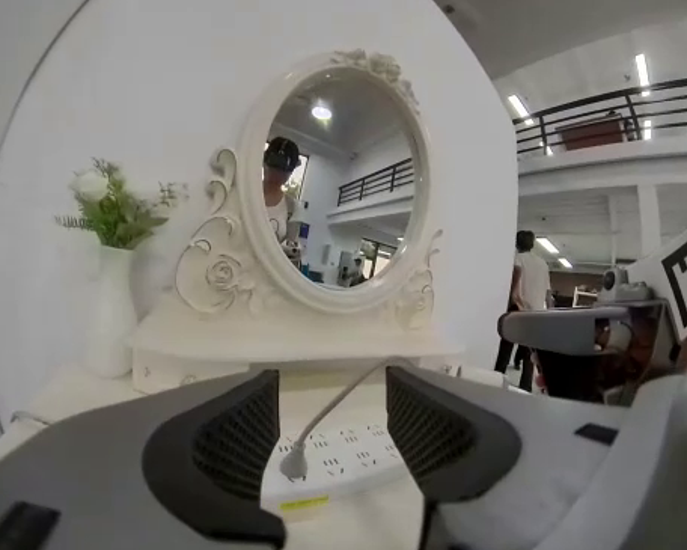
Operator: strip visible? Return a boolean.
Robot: true
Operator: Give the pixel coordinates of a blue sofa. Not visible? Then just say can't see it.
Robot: can't see it
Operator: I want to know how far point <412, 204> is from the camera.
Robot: roughly 65.4 cm
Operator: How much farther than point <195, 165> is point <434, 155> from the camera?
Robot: roughly 27.0 cm
